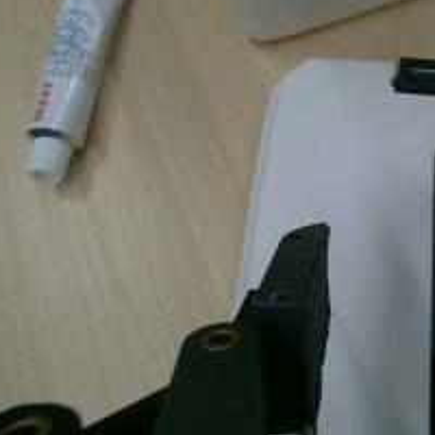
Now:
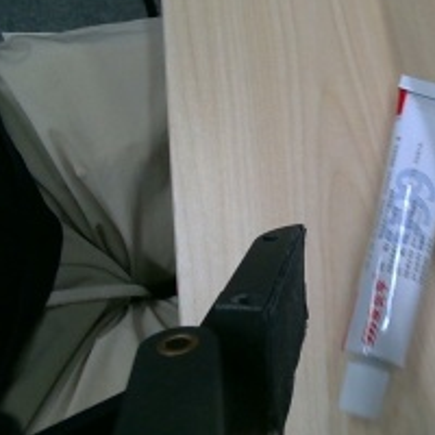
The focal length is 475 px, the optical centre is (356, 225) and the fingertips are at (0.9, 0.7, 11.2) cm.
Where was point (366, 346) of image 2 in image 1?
[35, 123]
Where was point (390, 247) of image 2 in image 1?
[55, 60]
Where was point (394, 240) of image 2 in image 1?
[58, 55]
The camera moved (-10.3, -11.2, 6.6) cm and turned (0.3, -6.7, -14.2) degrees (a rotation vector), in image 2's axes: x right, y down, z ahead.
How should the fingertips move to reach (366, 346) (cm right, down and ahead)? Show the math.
Same point in image 1: (35, 123)
Lens distortion: small
With the camera's turn undone = (35, 123) rotated by (-0.3, 6.7, 14.2) degrees = (141, 68)
Parallax in y = 68 − 346 = -278 px
Pixels from centre = 68 − 225 = -157 px
Depth = (focal length × move down − pixels from centre × move ahead) / parallax = (475 × (-11.2) − (-157) × 6.6) / (-278) = (-5320 − (-1036.2)) / (-278) = -4283.8 / (-278) = 15.4 cm
Right of the camera = (x − centre x) × depth / focal length = (366 − 356) × 15.4 / 475 = 0.3 cm
Down from the camera = (y − centre y) × depth / focal length = (346 − 225) × 15.4 / 475 = 3.9 cm
From the fingertips = (right, down, depth) − fingertips = (0.3, 3.9, 15.4) − (0.9, 0.7, 11.2) = (-0.6, 3.2, 4.2) cm
If I closed now, would that point be between the fingertips? no
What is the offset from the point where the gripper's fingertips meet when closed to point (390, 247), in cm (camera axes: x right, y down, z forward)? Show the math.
Same point in image 1: (55, 60)
Lens distortion: small
With the camera's turn undone = (55, 60) rotated by (-0.3, 6.7, 14.2) degrees = (173, 14)
Parallax in y = 14 − 247 = -233 px
Pixels from centre = 14 − 225 = -211 px
Depth = (focal length × move down − pixels from centre × move ahead) / parallax = (475 × (-11.2) − (-211) × 6.6) / (-233) = (-5320 − (-1392.6)) / (-233) = -3927.4 / (-233) = 16.9 cm
Right of the camera = (x − centre x) × depth / focal length = (390 − 356) × 16.9 / 475 = 1.2 cm
Down from the camera = (y − centre y) × depth / focal length = (247 − 225) × 16.9 / 475 = 0.8 cm
From the fingertips = (right, down, depth) − fingertips = (1.2, 0.8, 16.9) − (0.9, 0.7, 11.2) = (0.3, 0.1, 5.7) cm
If I closed now, would that point be between the fingertips? no
